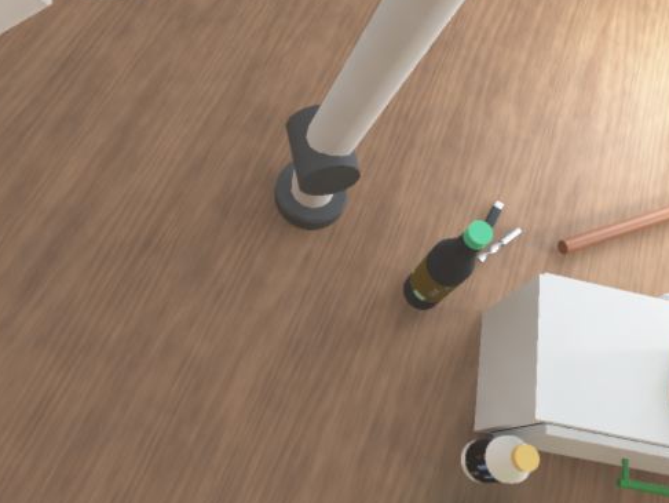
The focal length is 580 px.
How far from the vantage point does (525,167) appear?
995 mm

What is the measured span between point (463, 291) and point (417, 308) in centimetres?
8.2

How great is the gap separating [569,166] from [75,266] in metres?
0.814

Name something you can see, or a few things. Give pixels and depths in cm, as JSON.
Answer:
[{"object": "bottle", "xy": [446, 266], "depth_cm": 73.0}, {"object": "hammer", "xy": [657, 217], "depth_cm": 97.1}]

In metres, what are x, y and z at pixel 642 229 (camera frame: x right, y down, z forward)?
(0.524, -0.037, 0.971)

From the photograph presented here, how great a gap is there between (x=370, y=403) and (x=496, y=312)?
221 millimetres

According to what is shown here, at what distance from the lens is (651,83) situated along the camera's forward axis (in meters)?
1.116

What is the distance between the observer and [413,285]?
828 mm

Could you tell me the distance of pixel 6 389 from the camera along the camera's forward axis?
74.6 cm

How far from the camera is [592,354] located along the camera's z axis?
0.689 meters

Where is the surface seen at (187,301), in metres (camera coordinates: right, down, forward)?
(-0.203, 0.069, 0.821)

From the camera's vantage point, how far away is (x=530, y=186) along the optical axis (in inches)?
38.67

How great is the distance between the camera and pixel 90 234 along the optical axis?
0.832 meters

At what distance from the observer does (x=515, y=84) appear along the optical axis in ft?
3.471
